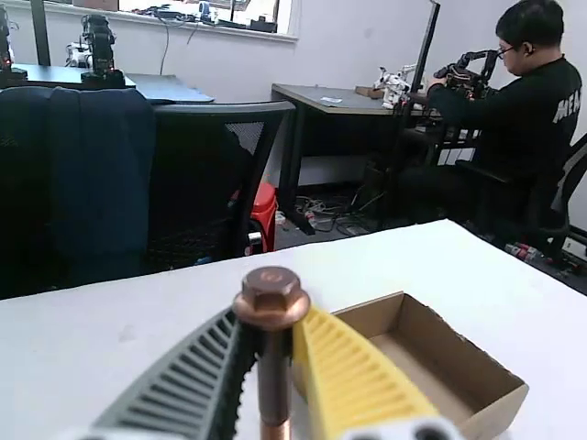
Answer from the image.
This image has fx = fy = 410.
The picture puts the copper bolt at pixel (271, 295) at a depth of 0.4 feet.
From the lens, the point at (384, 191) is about 8.0 feet away.
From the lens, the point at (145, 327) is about 1.7 feet away.
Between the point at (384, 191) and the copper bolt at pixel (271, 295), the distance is 7.9 feet.
